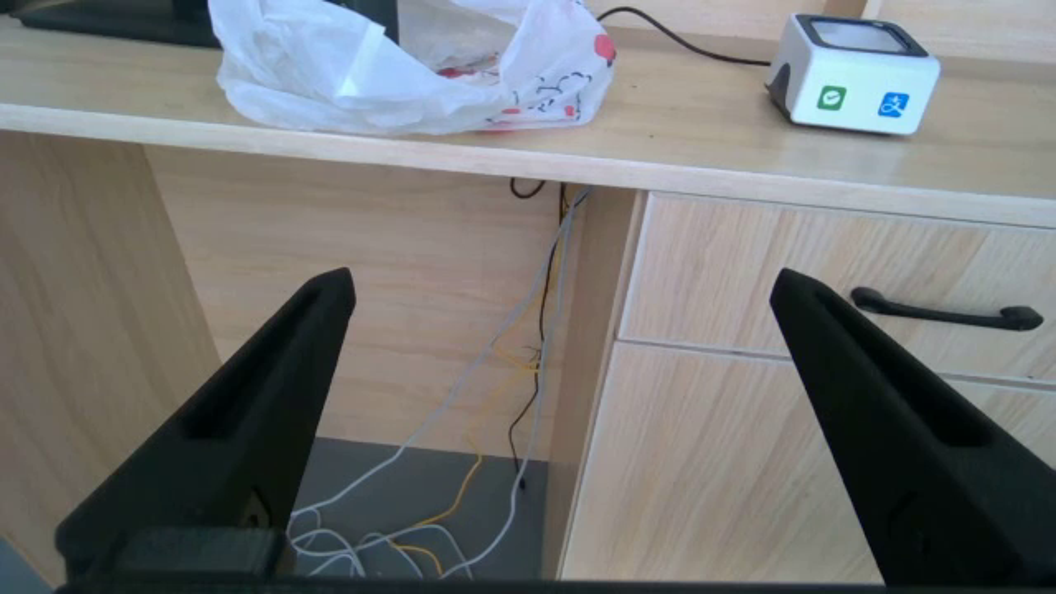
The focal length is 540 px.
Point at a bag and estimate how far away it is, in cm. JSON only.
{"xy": [413, 66], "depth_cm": 25.6}
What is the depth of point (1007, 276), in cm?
36.2
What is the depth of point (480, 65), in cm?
47.2
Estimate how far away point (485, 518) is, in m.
1.103
